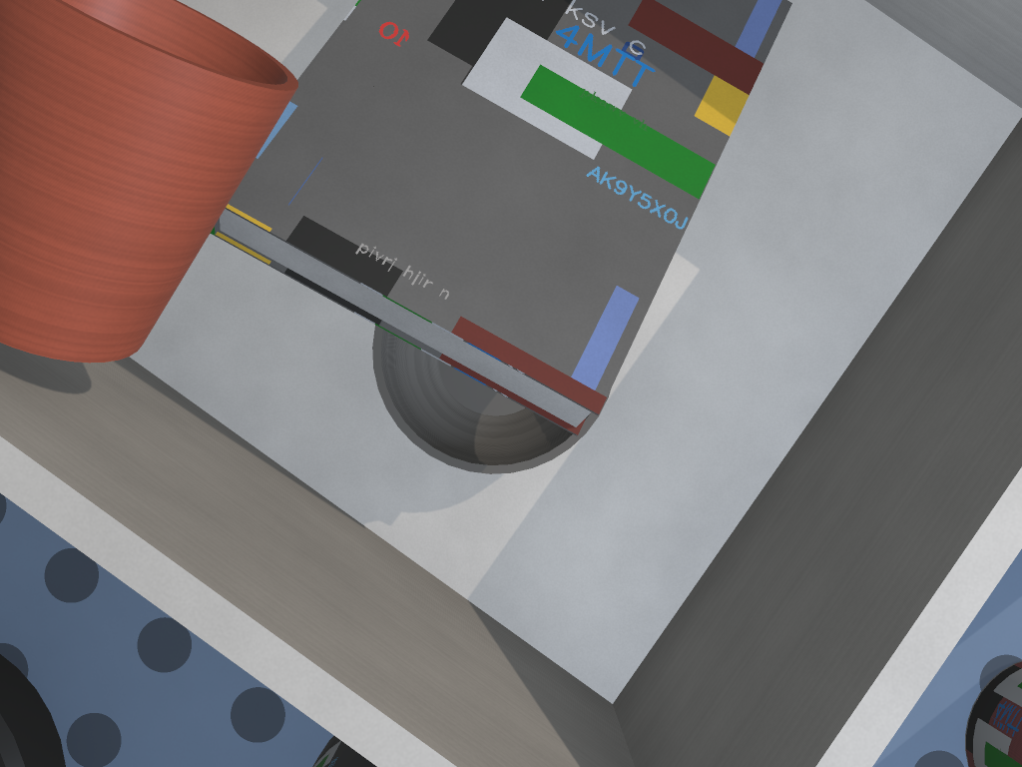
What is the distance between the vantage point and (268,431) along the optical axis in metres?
0.37

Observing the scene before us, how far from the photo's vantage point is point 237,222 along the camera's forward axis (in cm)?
27.9

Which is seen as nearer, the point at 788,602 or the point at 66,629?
the point at 788,602

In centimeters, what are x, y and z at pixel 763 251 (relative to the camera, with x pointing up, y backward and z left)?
(5.1, -37.2, -9.8)

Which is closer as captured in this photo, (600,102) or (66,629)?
(600,102)

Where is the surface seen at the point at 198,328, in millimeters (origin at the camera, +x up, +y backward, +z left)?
(21, -372, 121)

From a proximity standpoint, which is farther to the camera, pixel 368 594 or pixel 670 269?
pixel 670 269

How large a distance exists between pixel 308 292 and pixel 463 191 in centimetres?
10.6

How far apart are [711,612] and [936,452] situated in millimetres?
110

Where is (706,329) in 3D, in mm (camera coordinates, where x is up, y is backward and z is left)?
(21, -371, -76)

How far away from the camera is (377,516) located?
1.209 ft

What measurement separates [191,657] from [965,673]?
0.979ft

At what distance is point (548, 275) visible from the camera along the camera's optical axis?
287 mm

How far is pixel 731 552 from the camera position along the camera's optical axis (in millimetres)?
352

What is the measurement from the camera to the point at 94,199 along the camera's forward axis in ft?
0.71

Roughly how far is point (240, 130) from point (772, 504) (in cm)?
22.2

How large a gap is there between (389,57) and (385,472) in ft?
0.50

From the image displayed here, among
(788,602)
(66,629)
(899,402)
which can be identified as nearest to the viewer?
(788,602)

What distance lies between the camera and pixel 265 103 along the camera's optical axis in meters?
0.23

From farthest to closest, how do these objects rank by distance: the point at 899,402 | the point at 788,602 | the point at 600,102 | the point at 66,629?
the point at 66,629, the point at 600,102, the point at 899,402, the point at 788,602

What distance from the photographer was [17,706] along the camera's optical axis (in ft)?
1.14

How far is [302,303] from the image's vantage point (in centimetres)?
37.2
